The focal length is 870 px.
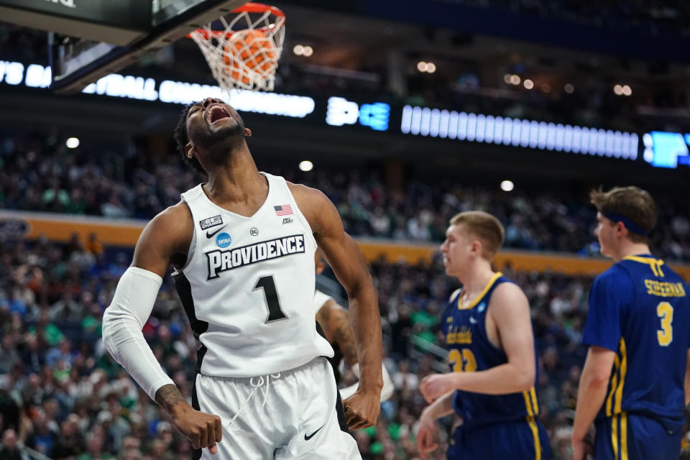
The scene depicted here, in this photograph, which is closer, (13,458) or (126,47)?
(126,47)

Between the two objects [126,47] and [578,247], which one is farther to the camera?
[578,247]

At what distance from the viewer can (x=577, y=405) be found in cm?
423

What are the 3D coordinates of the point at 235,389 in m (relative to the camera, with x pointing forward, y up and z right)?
(3.01, -0.55, -0.38)

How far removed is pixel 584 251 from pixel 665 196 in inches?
282

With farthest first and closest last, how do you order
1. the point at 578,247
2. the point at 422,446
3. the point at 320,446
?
the point at 578,247
the point at 422,446
the point at 320,446

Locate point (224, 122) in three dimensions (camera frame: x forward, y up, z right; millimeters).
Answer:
(3098, 382, -429)

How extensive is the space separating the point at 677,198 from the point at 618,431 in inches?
1173

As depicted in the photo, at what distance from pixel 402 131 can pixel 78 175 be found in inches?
362

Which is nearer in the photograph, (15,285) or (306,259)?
(306,259)

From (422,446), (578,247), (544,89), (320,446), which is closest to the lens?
(320,446)

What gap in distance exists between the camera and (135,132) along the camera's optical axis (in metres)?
24.5

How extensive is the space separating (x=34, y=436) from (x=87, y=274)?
596cm

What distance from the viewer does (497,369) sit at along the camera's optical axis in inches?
171

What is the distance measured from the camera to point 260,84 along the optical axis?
669cm

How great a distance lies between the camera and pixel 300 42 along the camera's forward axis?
2814 cm

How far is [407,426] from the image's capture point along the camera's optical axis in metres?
12.8

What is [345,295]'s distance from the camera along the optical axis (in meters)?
16.8

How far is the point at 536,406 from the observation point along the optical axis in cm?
462

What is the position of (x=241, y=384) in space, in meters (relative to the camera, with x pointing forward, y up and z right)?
(3.02, -0.53, -0.36)

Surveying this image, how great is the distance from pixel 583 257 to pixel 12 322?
59.9 feet

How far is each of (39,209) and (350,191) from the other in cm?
854

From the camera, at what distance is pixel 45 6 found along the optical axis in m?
4.30
